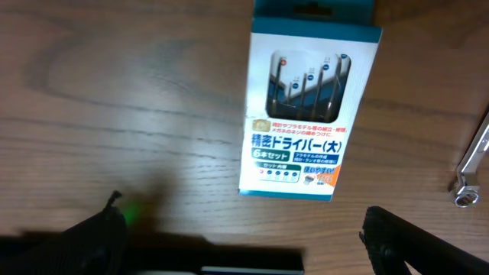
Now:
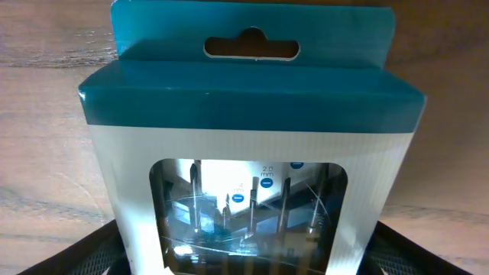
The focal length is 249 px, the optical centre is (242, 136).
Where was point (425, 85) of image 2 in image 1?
[395, 33]
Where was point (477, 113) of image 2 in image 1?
[419, 49]
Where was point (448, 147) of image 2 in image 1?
[406, 66]
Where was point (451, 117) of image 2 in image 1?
[407, 50]
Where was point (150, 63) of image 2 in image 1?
[279, 15]
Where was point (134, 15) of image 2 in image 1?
out of view
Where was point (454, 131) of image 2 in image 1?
[409, 58]
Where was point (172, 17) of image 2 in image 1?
out of view
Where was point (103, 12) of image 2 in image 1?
out of view
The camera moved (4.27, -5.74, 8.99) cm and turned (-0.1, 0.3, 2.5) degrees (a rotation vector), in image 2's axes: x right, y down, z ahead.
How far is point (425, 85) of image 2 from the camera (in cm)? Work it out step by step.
Same point in image 1: (395, 33)
Lens distortion: small
Corrected for the turn = (395, 33) rotated by (0.1, -0.3, -2.5) degrees = (389, 26)
Parallax in y = 26 - 85 = -59 px
Pixels from centre = 26 - 136 = -110 px
Depth = (focal length * move down - pixels from centre * move ahead) / parallax = (249 * (-5.74) - (-110) * 8.99) / (-59) = (-1429.26 - (-988.9)) / (-59) = -440.36 / (-59) = 7.5 cm
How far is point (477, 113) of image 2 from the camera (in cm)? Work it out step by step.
Same point in image 1: (419, 49)
Lens distortion: small
Corrected for the turn = (419, 49) rotated by (0.1, -0.3, -2.5) degrees = (413, 41)
Parallax in y = 41 - 113 = -72 px
Pixels from centre = 41 - 136 = -95 px
Depth = (focal length * move down - pixels from centre * move ahead) / parallax = (249 * (-5.74) - (-95) * 8.99) / (-72) = (-1429.26 - (-854.05)) / (-72) = -575.21 / (-72) = 8.0 cm
